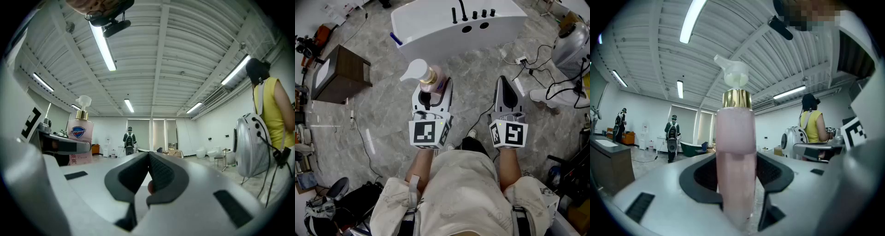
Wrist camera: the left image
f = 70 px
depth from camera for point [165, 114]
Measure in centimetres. 478.3 centimetres
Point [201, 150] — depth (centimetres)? 344.6 centimetres
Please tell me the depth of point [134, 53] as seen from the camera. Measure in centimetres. 130.6 centimetres
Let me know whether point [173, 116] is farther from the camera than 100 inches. yes
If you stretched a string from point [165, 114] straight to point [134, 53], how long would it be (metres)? 4.000 metres
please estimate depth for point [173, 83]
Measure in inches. 87.7 inches
